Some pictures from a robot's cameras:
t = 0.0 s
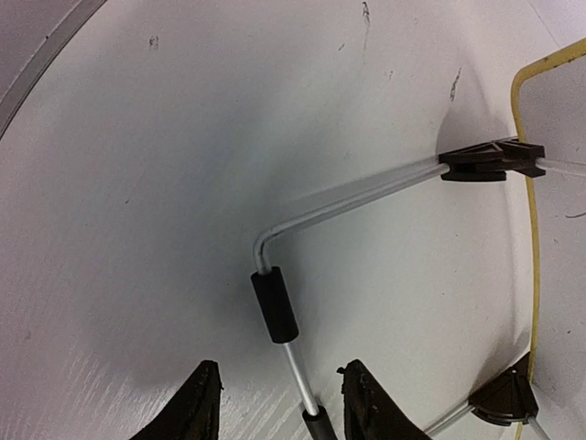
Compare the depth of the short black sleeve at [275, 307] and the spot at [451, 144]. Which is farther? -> spot at [451, 144]
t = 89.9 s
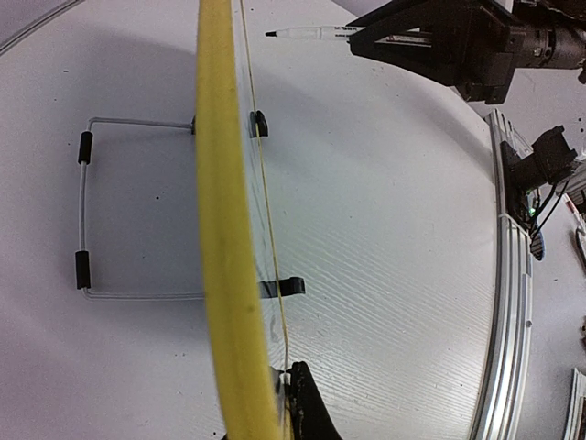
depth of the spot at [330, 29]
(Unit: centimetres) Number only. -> 17.4
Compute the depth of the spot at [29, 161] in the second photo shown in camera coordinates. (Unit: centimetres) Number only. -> 20.5
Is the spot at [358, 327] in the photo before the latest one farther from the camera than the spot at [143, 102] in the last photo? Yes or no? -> no
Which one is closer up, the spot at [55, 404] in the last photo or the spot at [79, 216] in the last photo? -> spot at [55, 404] in the last photo
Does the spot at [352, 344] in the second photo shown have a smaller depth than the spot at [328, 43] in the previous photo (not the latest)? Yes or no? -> no
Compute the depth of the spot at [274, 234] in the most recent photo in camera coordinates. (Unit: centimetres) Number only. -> 27.1
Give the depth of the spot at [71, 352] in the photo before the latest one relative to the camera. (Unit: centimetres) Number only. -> 9.4
